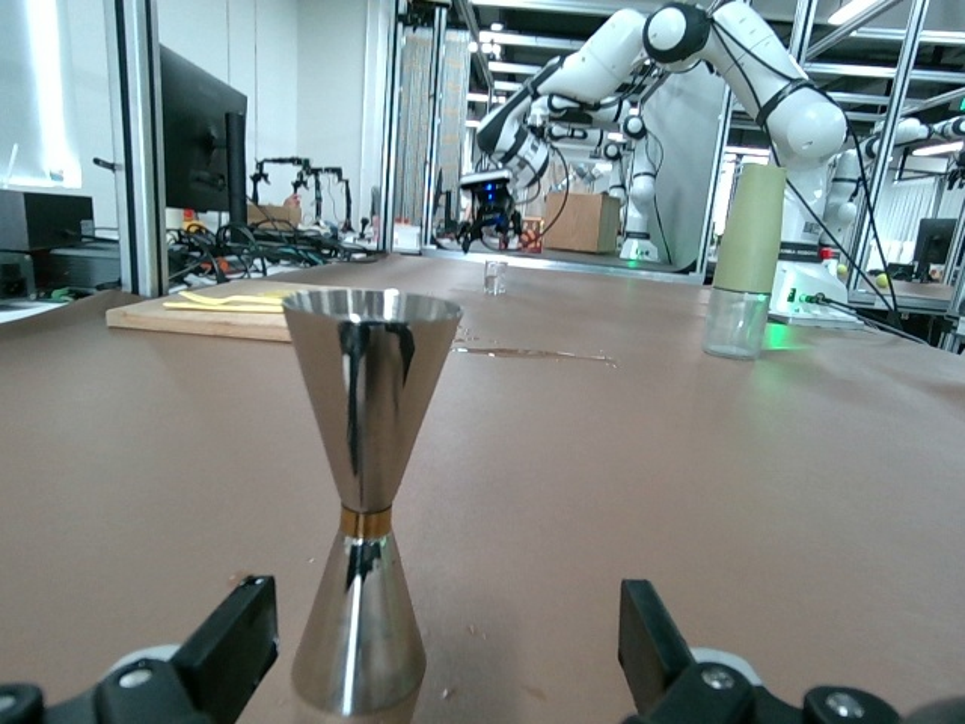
How far are the gripper fingertips from the jigger at pixel (370, 347) (centimeters)?
Answer: 7.5 centimetres
